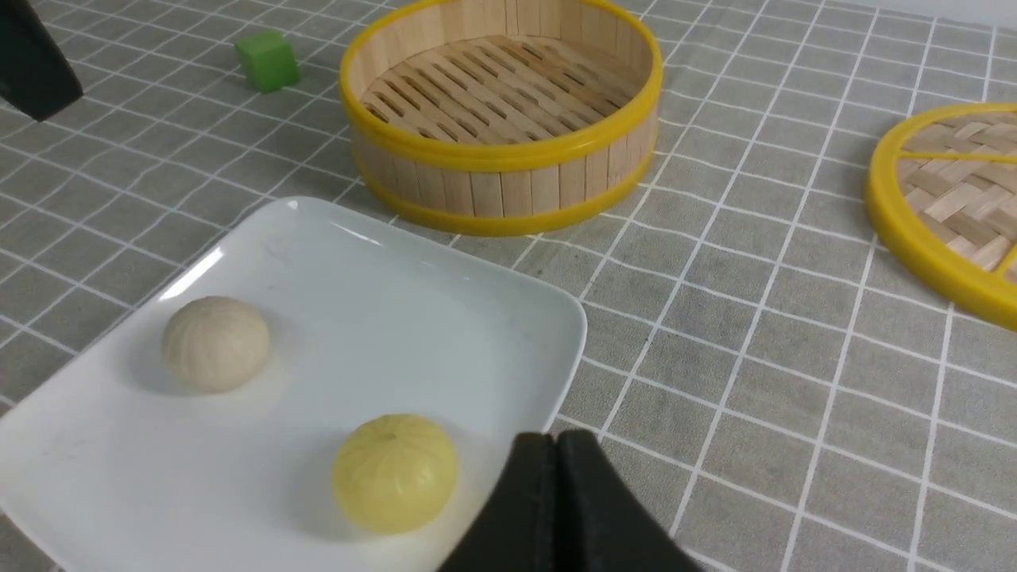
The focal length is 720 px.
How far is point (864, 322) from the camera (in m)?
0.378
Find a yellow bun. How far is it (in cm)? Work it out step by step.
Position in the image: (393, 473)
Edges: (331, 475), (457, 475)
Size in pixels = 457 - 331 = 126 px
Actual size ≈ 5.4 cm
Distance = focal length * actual size / size in pixels = 720 * 5.4 / 126 = 30.9 cm
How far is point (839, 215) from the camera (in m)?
0.436
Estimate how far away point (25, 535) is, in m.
0.329
